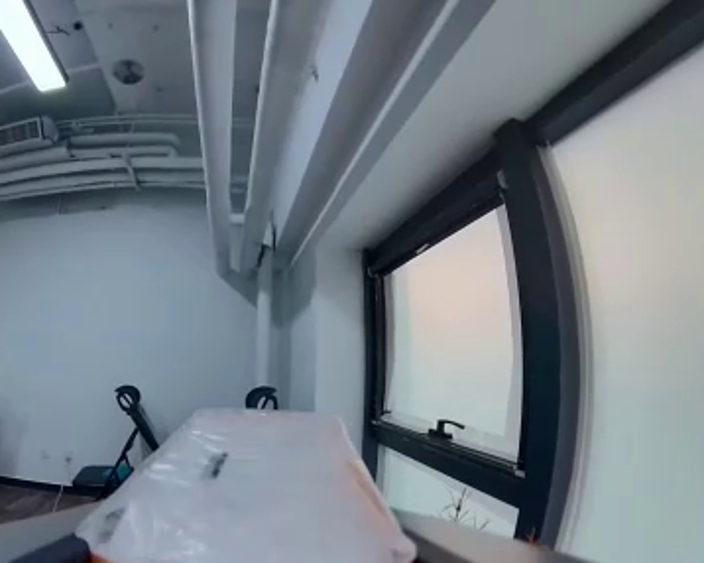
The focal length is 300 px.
1. Assess if the point at column 193, row 345 is at a larger distance from the camera than the point at column 199, row 201.
A: No B: Yes
A
2. What distance is the point at column 347, row 325 from the camera at?
A: 147 cm B: 103 cm
A
3. Tell me how far into the scene the point at column 374, row 249 sits, measured from the camera.
A: 101 cm B: 242 cm C: 156 cm D: 374 cm
C
4. Distance from camera: which is greater, the point at column 472, row 441 or the point at column 14, row 258?
A: the point at column 14, row 258 B: the point at column 472, row 441
A
5. What's the as-the-crow-flies distance from the point at column 472, row 441 to the point at column 14, row 258?
A: 360 cm B: 577 cm C: 225 cm D: 140 cm
A
6. what is distance of the point at column 506, row 172 to the camera
A: 80 cm B: 43 cm
A
